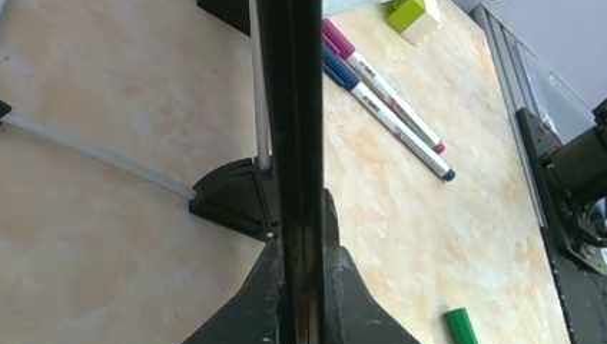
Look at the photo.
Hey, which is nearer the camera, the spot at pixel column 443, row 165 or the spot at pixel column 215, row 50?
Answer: The spot at pixel column 215, row 50 is nearer.
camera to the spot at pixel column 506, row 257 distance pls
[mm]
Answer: About 457 millimeters.
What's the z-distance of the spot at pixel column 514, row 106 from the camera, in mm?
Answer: About 678 millimeters from the camera.
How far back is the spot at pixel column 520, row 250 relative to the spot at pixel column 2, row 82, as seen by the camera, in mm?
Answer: by 242 millimeters
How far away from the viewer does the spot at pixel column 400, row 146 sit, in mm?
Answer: Depth: 443 millimeters.
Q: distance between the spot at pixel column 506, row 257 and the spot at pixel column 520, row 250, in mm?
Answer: Roughly 32 millimeters.
